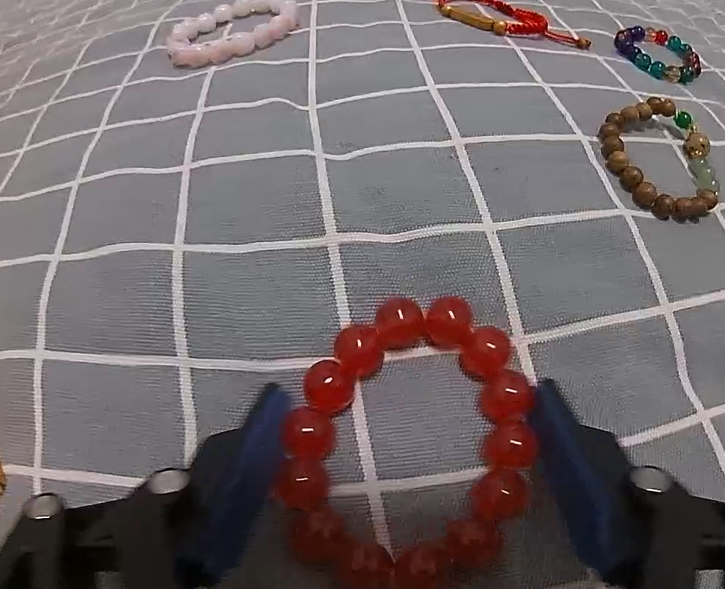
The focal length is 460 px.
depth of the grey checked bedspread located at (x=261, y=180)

0.148 m.

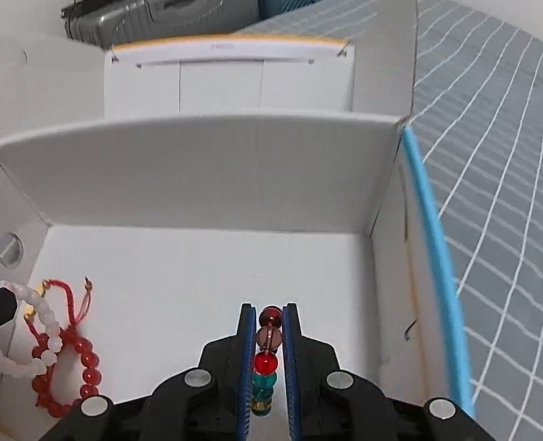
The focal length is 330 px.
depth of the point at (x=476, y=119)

0.436 m.

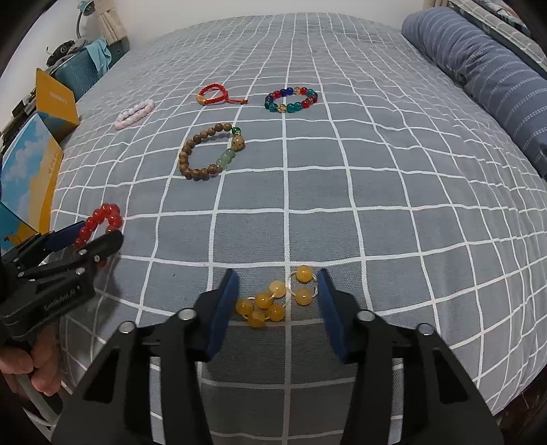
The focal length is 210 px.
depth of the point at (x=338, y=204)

0.142 m.

